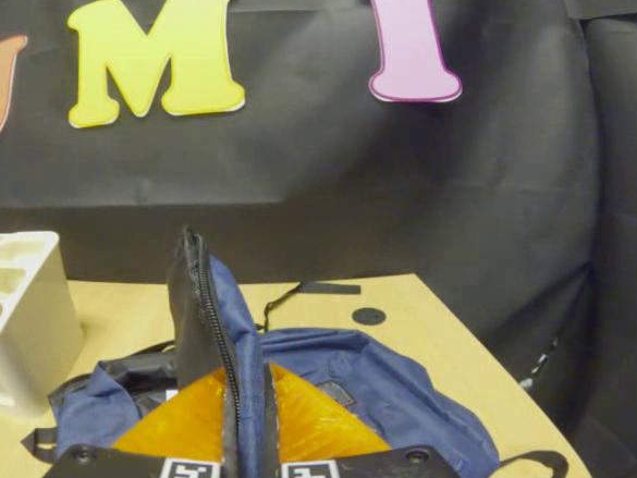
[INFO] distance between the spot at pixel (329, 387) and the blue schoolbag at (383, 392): 58 millimetres
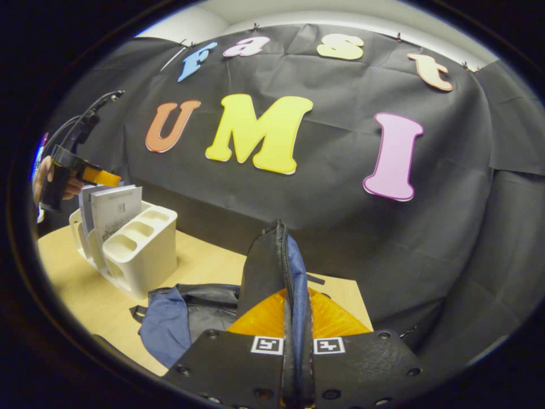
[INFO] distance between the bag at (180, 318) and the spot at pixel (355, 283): 596 millimetres
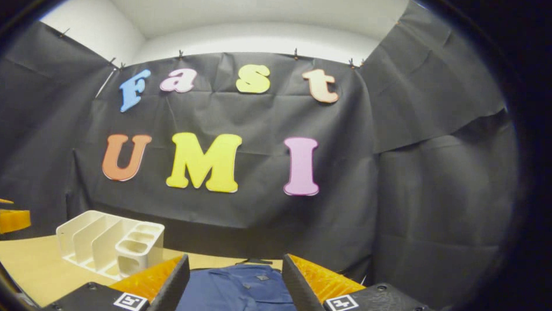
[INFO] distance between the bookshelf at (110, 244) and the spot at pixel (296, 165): 831 millimetres
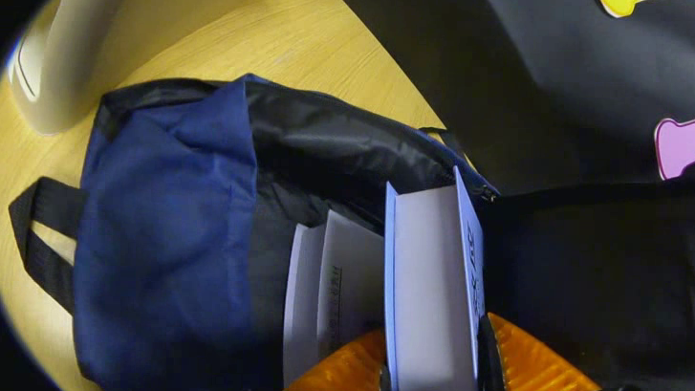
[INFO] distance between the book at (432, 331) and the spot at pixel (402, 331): 12 millimetres
